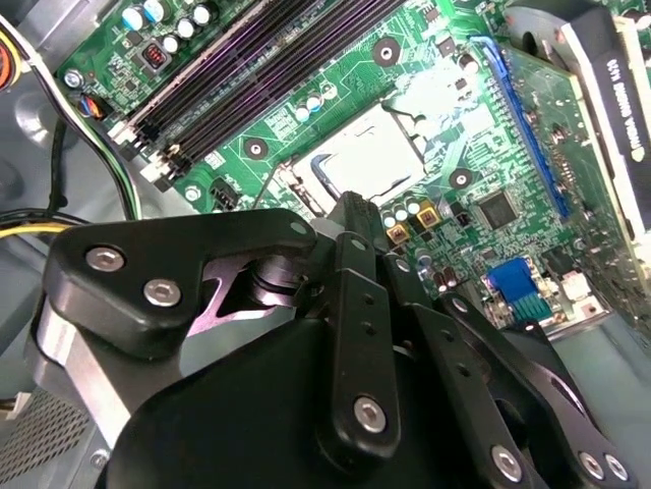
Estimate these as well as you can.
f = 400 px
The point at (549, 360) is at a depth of 18.0 centimeters.
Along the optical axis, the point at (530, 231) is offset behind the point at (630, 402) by 4.9 centimeters.
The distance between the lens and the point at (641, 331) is 19.2 centimeters.
